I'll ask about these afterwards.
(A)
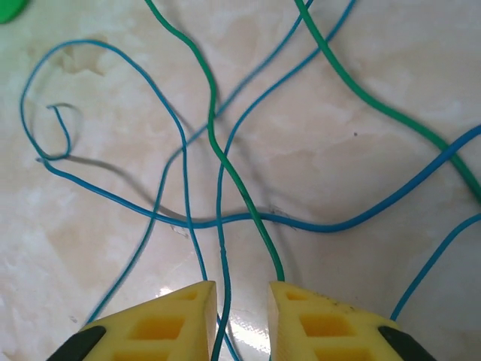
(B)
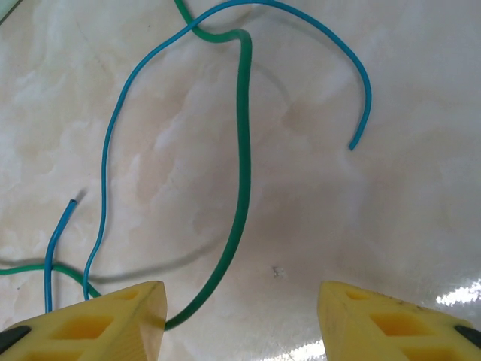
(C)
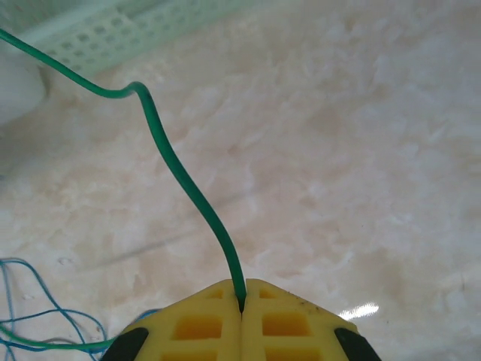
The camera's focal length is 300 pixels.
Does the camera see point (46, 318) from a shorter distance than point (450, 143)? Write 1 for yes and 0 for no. 0
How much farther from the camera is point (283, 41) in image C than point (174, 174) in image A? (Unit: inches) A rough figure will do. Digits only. 4
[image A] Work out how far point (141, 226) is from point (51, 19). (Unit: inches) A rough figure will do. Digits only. 6
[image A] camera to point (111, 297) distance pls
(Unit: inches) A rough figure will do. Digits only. 6
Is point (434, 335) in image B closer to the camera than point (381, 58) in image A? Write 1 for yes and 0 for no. 1
